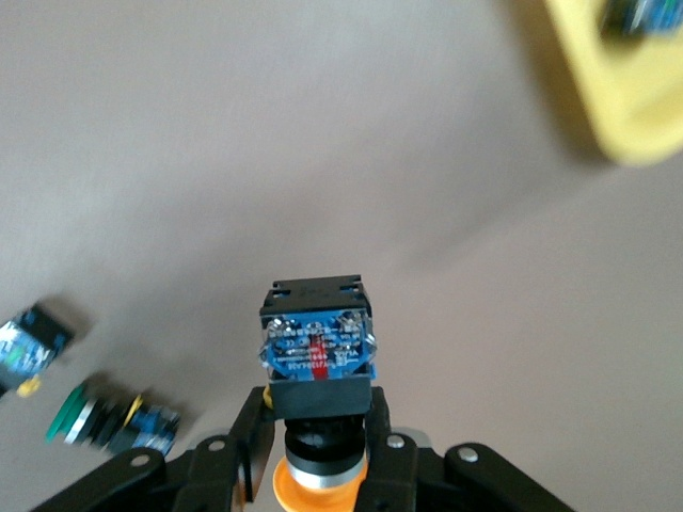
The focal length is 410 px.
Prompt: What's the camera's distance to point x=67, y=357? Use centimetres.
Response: Its depth is about 28.2 centimetres.

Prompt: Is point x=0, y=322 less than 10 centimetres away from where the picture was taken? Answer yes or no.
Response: No

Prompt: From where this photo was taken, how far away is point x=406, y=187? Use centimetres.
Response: I'd estimate 26.7 centimetres.

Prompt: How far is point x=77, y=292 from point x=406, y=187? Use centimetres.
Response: Around 22.5 centimetres.

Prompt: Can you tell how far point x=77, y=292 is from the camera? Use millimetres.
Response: It's about 268 millimetres away.

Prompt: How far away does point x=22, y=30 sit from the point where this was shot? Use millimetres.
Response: The depth is 217 millimetres.

